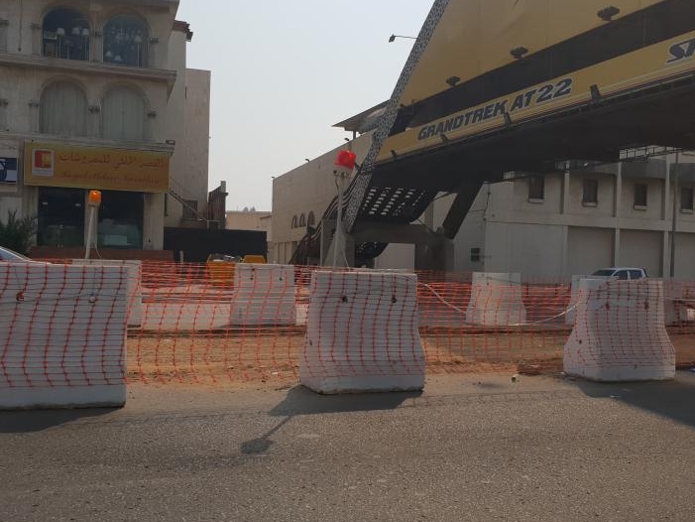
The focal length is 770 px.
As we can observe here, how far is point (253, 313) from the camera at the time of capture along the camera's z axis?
15.9 metres

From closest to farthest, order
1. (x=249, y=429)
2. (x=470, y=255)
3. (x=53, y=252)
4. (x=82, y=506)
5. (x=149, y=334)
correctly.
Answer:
(x=82, y=506) → (x=249, y=429) → (x=149, y=334) → (x=53, y=252) → (x=470, y=255)

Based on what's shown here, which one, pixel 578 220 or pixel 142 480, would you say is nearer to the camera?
pixel 142 480

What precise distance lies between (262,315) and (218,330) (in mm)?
1001

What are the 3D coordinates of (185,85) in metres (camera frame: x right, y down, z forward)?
(-11.75, -12.76, 56.79)

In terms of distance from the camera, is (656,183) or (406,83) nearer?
(406,83)

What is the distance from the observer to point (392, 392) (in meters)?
8.47

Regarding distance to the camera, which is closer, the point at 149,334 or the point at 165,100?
the point at 149,334

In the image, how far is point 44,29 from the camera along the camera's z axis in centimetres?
3438

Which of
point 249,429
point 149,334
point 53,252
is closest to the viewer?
point 249,429

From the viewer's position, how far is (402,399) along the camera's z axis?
26.7 ft

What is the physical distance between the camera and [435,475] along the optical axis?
5340 mm

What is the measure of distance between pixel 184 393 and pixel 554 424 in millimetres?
3805

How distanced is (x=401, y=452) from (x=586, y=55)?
22.9 metres

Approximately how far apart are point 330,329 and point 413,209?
27126 mm

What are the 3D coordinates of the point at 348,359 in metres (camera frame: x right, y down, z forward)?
(0.01, 1.07, 8.32)

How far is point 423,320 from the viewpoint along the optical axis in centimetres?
1801

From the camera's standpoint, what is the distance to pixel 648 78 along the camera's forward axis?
18807mm

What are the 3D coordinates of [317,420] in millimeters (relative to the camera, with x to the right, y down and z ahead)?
(-269, 1456, 7007)

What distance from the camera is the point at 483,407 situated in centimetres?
777

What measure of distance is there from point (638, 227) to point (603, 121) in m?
22.8

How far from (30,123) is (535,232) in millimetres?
24946

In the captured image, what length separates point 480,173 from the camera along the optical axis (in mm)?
32573
